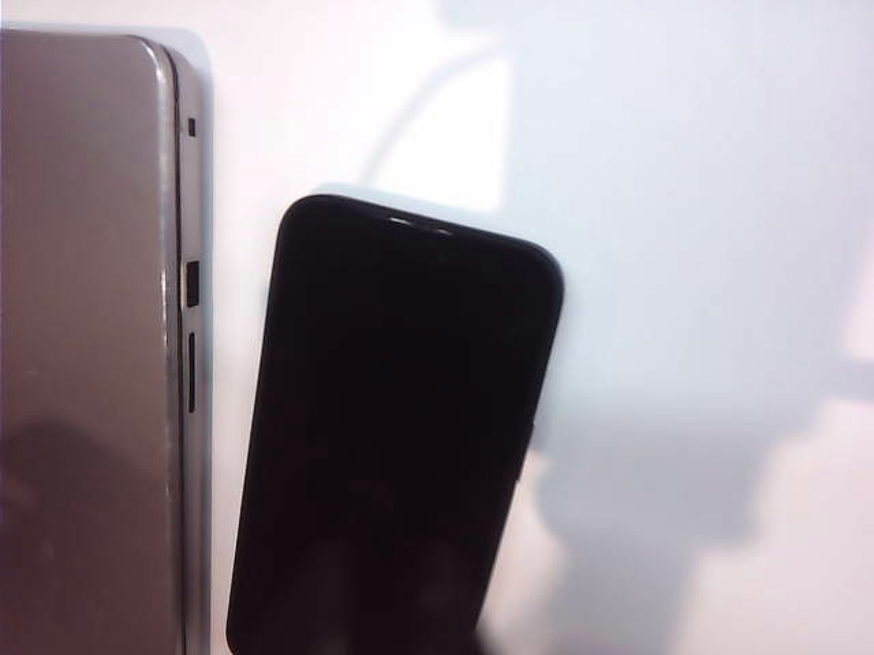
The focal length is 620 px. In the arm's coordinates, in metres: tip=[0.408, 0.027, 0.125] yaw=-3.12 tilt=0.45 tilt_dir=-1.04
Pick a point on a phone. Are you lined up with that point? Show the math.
Phone: at (396, 423)
Going straight down, the gripper lands at: (485, 415)
Offset right in the picture ≈ -0.026 m
Offset up in the picture ≈ -0.005 m
Picture right, in the arm's axes = (cos(yaw), sin(yaw)) = (cos(-3.12), sin(-3.12)) = (-1.000, -0.022)
Picture up, in the arm's axes = (-sin(yaw), cos(yaw)) = (0.022, -1.000)
Move = offset right · picture right + offset up · picture up = -0.026 · (-1.000, -0.022) + (-0.005) · (0.022, -1.000) = (0.026, 0.006) m
Goal = tip + move = (0.408, 0.027) + (0.026, 0.006) = (0.434, 0.033) m
Distance to move = √(0.026² + 0.006²) = 0.027 m
Lined up (within 0.02 m)? 0.027 ≥ 0.02, so no
